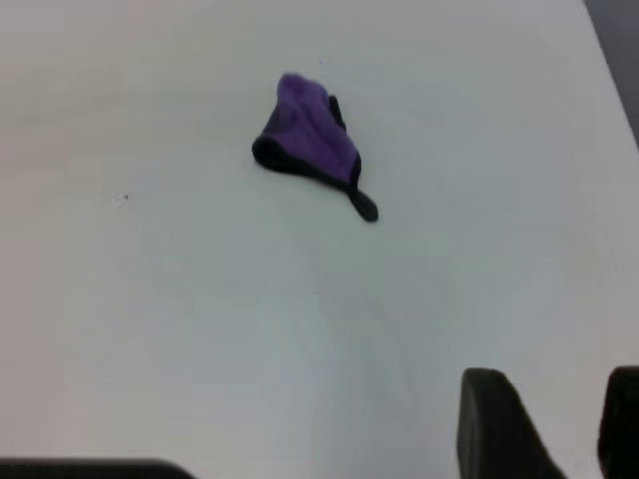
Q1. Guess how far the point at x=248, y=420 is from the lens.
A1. 47.5 cm

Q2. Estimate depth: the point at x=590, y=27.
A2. 75.6 cm

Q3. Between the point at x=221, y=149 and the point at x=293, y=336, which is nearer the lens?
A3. the point at x=293, y=336

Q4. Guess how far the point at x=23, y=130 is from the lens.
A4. 65.0 cm

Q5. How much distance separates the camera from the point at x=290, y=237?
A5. 57.5 cm

